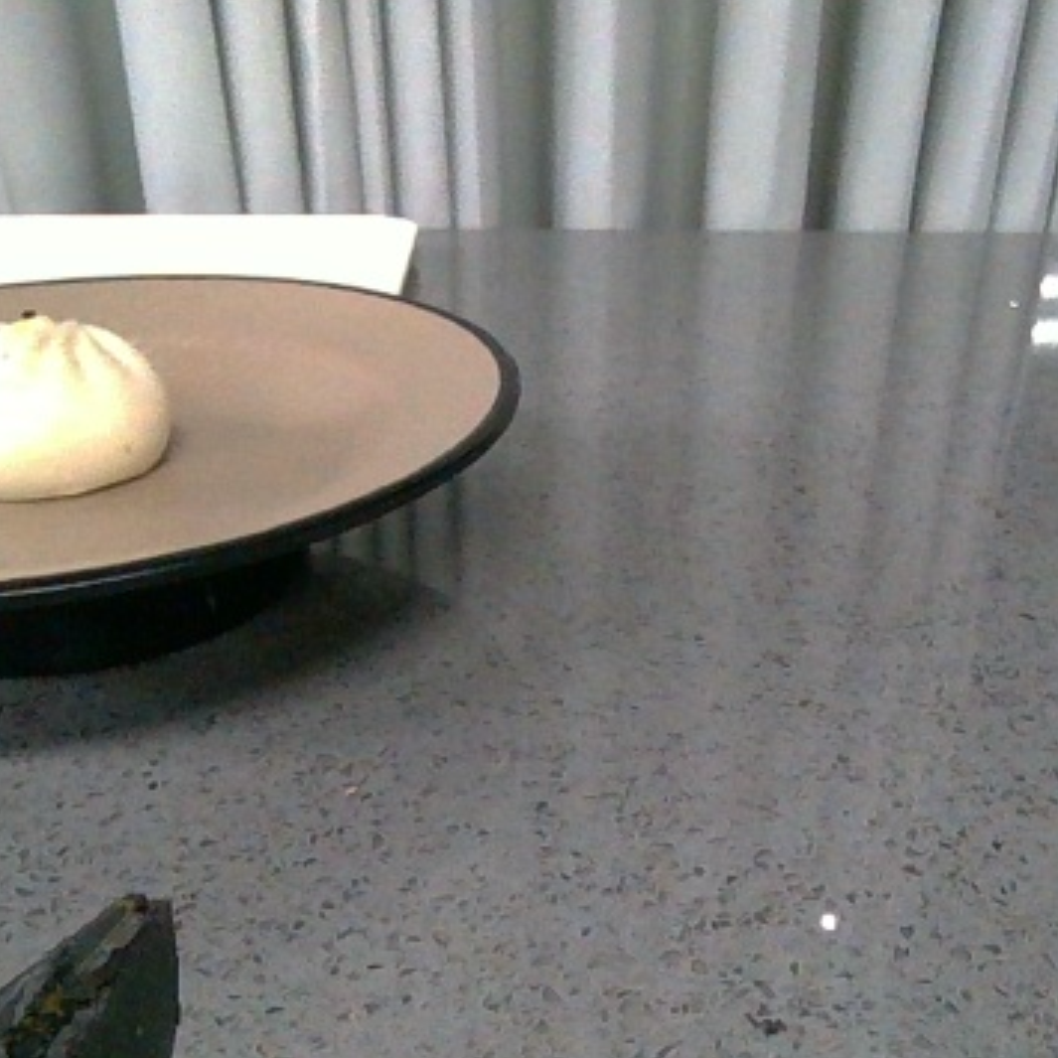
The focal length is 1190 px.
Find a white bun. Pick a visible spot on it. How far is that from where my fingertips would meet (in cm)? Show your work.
Where the fingertips would meet: at (633, 933), depth: about 10.0 cm
White bun: at (46, 406), depth: about 27.3 cm
Forward = object depth - fingertip depth = 27.3 - 10.0 = 17.3 cm
Right of the fingertips: about -12.2 cm
Down from the fingertips: about -8.3 cm
Distance = sqrt(forward^2 + right^2 + down^2) = sqrt(17.3^2 + (-12.2)^2 + (-8.3)^2) = 22.7 cm
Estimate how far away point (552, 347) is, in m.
0.486
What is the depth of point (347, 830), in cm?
21.6
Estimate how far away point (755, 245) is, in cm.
65.2
